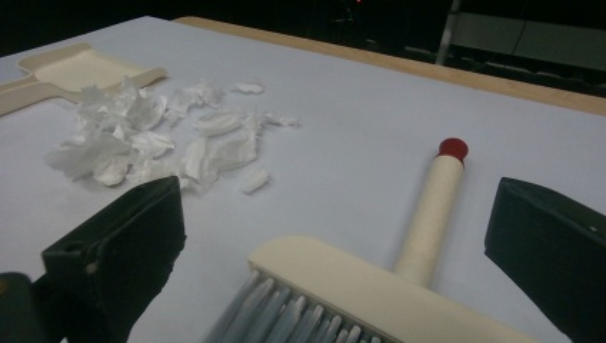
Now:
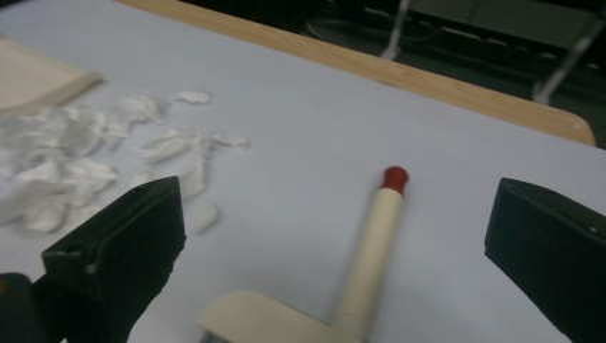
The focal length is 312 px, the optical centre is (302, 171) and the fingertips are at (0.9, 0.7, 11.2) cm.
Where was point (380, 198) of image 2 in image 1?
[439, 163]
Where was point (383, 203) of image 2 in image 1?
[442, 167]
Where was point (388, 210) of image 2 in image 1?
[447, 173]
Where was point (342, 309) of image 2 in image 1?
[403, 260]
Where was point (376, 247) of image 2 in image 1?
[437, 205]
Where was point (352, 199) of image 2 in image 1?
[407, 169]
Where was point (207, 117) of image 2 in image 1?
[260, 103]
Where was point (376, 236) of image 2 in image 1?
[436, 195]
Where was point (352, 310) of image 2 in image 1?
[414, 261]
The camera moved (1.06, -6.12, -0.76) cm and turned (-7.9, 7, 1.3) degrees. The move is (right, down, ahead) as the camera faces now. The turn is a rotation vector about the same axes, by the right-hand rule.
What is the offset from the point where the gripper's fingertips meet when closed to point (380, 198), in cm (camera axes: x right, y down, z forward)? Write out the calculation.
Match in image 1: (439, 163)
Lens distortion: small
With the camera's turn undone = (439, 163) rotated by (7.9, -7, -1.3) degrees = (396, 118)
Shift in y = 118 - 198 = -80 px
Pixels from centre = 118 - 171 = -53 px
Depth = (focal length × move down - pixels from centre × move ahead) / shift = (312 × (-6.12) - (-53) × (-0.76)) / (-80) = (-1909.44 - 40.28) / (-80) = -1949.72 / (-80) = 24.4 cm
Right of the camera = (x - centre x) × depth / focal length = (380 - 302) × 24.4 / 312 = 6.1 cm
Down from the camera = (y - centre y) × depth / focal length = (198 - 171) × 24.4 / 312 = 2.1 cm
Offset = (right, down, depth) - fingertips = (6.1, 2.1, 24.4) - (0.9, 0.7, 11.2) = (5.2, 1.4, 13.2) cm
Between the fingers? no
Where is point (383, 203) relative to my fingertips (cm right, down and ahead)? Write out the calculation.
Match in image 1: (442, 167)
Lens distortion: small
With the camera's turn undone = (442, 167) rotated by (7.9, -7, -1.3) degrees = (399, 122)
Shift in y = 122 - 203 = -81 px
Pixels from centre = 122 - 171 = -49 px
Depth = (focal length × move down - pixels from centre × move ahead) / shift = (312 × (-6.12) - (-49) × (-0.76)) / (-81) = (-1909.44 - 37.24) / (-81) = -1946.68 / (-81) = 24.0 cm
Right of the camera = (x - centre x) × depth / focal length = (383 - 302) × 24.0 / 312 = 6.2 cm
Down from the camera = (y - centre y) × depth / focal length = (203 - 171) × 24.0 / 312 = 2.5 cm
Offset = (right, down, depth) - fingertips = (6.2, 2.5, 24.0) - (0.9, 0.7, 11.2) = (5.3, 1.8, 12.8) cm
Between the fingers? no
